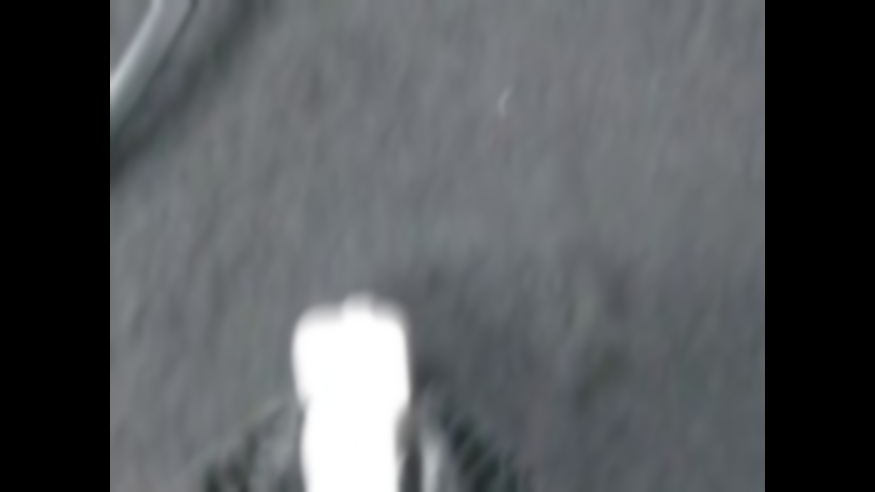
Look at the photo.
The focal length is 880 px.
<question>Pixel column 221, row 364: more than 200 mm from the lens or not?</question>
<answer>No</answer>
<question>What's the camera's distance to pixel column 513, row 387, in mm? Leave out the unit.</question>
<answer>130</answer>
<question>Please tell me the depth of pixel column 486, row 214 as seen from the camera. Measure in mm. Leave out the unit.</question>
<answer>128</answer>
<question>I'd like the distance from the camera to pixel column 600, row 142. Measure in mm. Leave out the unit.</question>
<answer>128</answer>
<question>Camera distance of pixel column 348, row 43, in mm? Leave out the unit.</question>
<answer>125</answer>
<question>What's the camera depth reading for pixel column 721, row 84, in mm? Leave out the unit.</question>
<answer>128</answer>
